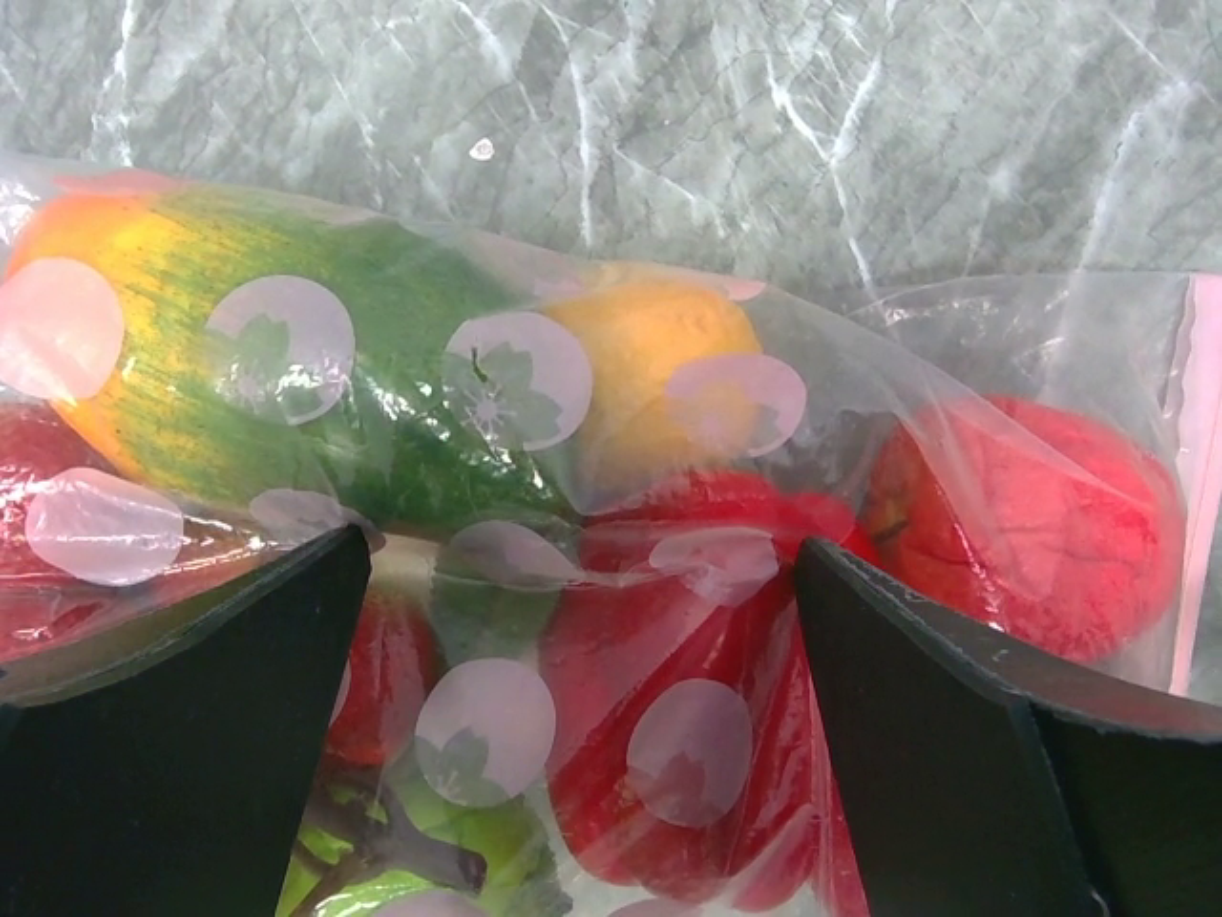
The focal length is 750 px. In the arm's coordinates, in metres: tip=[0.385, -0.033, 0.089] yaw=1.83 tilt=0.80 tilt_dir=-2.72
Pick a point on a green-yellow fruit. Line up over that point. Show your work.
Green-yellow fruit: pixel (287, 363)
Where the gripper would land: (578, 552)
Offset right in the image: about -0.050 m
Offset up in the image: about 0.037 m
Image right, in the arm's axes = (cos(yaw), sin(yaw)) = (cos(1.83), sin(1.83)) = (-0.256, 0.967)
Image up, in the arm's axes = (-sin(yaw), cos(yaw)) = (-0.967, -0.256)
Move = offset right * image right + offset up * image up = -0.050 * (-0.256, 0.967) + 0.037 * (-0.967, -0.256) = (-0.023, -0.058) m
New position = tip + move = (0.385, -0.033) + (-0.023, -0.058) = (0.362, -0.091) m
Distance to move = sqrt((-0.023)^2 + (-0.058)^2) = 0.062 m
Lined up before the move (within 0.02 m)? 0.062 >= 0.02, so no
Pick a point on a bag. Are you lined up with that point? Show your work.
Bag: pixel (573, 411)
Where the gripper would land: (578, 552)
Offset right in the image: about -0.001 m
Offset up in the image: about 0.028 m
Image right, in the arm's axes = (cos(yaw), sin(yaw)) = (cos(1.83), sin(1.83)) = (-0.256, 0.967)
Image up, in the arm's axes = (-sin(yaw), cos(yaw)) = (-0.967, -0.256)
Move = offset right * image right + offset up * image up = -0.001 * (-0.256, 0.967) + 0.028 * (-0.967, -0.256) = (-0.027, -0.008) m
New position = tip + move = (0.385, -0.033) + (-0.027, -0.008) = (0.358, -0.041) m
Distance to move = sqrt((-0.027)^2 + (-0.008)^2) = 0.028 m
Lined up (within 0.02 m)? 0.028 >= 0.02, so no
